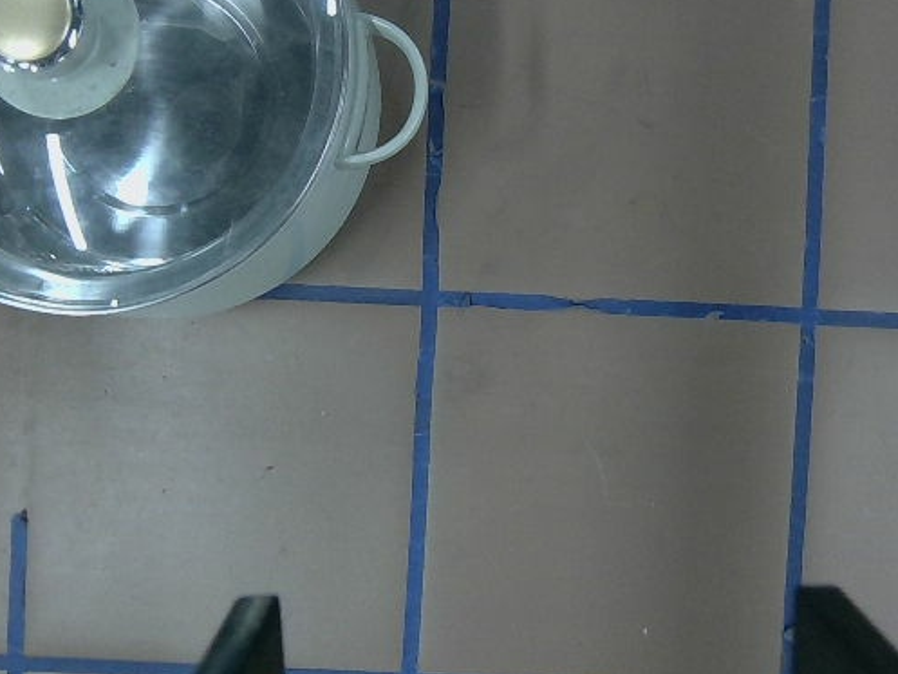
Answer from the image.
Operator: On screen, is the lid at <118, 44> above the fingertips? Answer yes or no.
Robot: Yes.
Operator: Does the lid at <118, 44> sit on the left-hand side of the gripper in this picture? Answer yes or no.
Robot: Yes.
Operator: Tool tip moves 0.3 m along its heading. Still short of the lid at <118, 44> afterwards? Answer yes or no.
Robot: No.
